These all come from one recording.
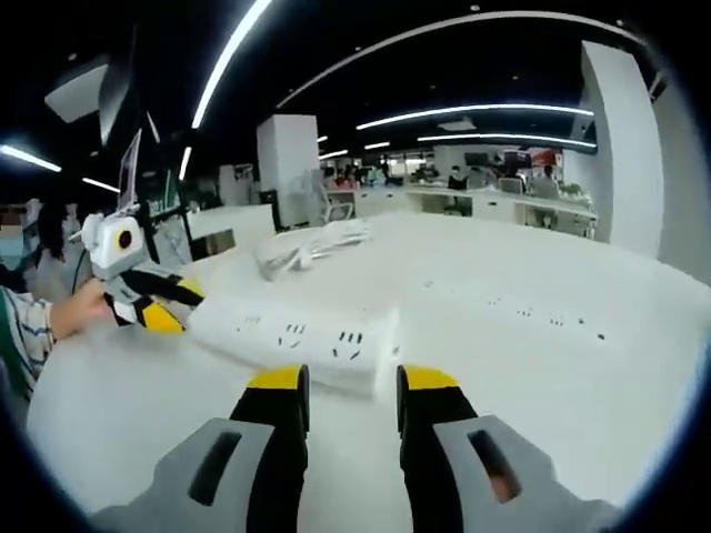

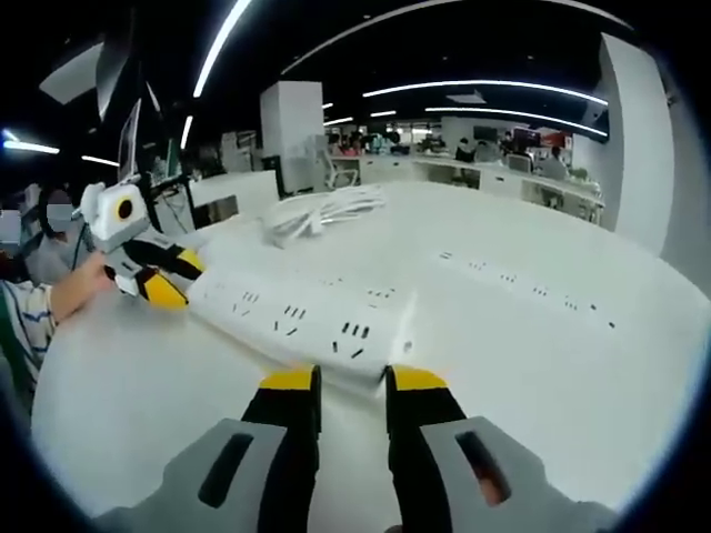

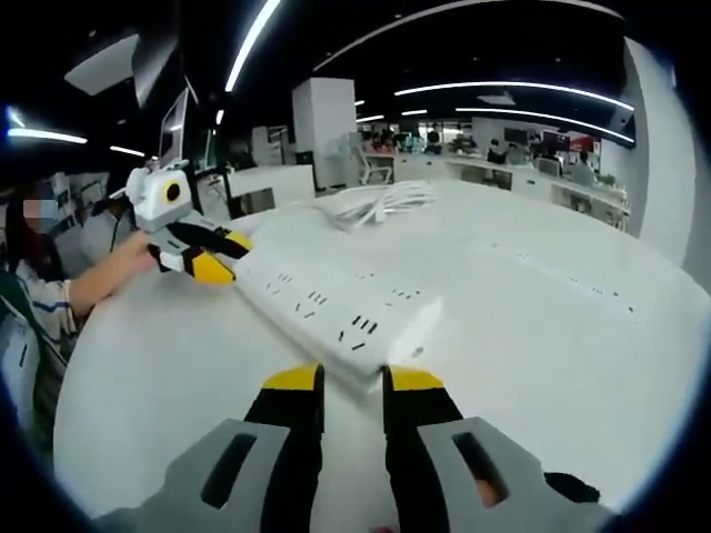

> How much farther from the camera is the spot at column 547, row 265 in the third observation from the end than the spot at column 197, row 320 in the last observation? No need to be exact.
120 millimeters
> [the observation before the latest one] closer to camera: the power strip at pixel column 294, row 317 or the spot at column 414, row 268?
the power strip at pixel column 294, row 317
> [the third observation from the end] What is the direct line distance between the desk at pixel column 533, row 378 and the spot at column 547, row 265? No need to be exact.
291 millimeters
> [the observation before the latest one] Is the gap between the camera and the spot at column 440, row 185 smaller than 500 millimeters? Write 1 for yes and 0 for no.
0
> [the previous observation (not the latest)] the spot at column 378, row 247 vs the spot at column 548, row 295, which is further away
the spot at column 378, row 247
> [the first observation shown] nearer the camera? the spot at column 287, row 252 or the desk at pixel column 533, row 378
the desk at pixel column 533, row 378
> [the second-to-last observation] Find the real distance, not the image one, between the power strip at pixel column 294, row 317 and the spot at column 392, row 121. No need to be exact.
5684 millimeters
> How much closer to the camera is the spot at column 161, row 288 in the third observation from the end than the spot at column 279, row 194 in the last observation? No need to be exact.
1646 millimeters
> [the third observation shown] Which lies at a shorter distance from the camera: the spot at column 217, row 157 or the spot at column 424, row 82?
the spot at column 217, row 157
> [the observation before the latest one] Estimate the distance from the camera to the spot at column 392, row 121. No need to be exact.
4642 millimeters
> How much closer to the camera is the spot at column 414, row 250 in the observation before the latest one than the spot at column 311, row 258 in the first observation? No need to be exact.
96 millimeters
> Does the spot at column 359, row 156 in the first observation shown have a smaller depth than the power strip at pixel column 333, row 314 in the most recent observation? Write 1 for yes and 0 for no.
0
